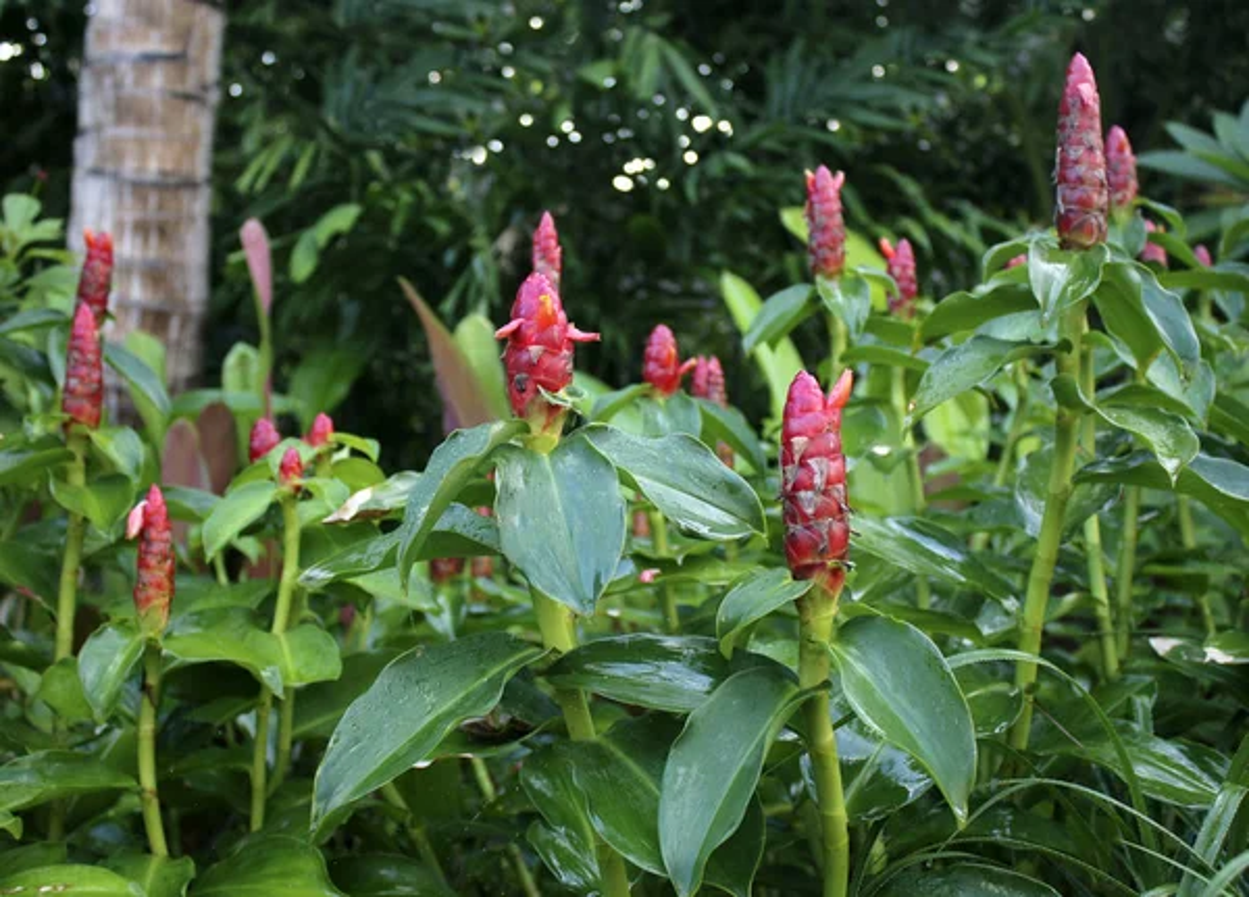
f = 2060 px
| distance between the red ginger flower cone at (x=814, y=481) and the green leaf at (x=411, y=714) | 0.24 metres |
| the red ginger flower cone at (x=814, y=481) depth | 1.03 metres |
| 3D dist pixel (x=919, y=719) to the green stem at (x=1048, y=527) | 0.32 metres |
